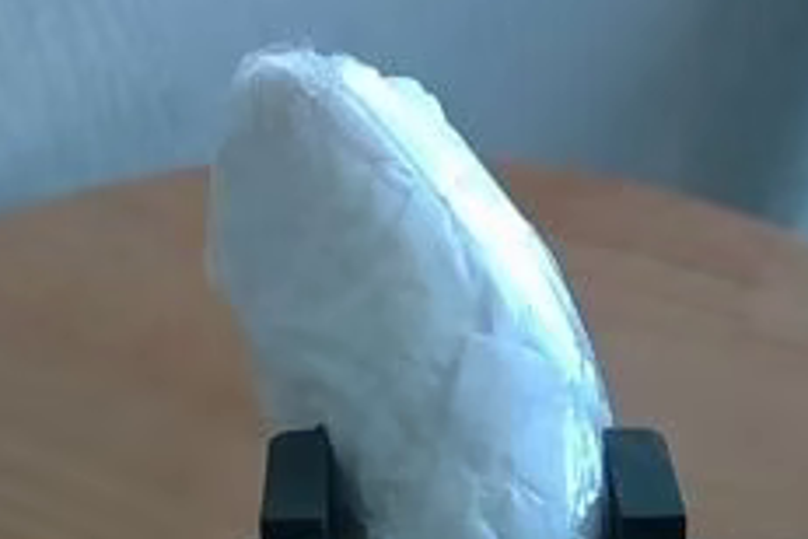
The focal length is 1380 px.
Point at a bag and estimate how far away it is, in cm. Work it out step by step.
Location: (417, 344)
Endpoints: (327, 430), (585, 330)
Apparent size = sqrt((585 - 327)^2 + (430 - 330)^2) = 277 px
Physical size: about 3.5 cm
Depth = focal length * physical size / apparent size = 1380 * 3.5 / 277 = 17.4 cm
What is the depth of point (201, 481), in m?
0.432
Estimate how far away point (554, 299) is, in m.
0.175
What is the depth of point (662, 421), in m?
0.428
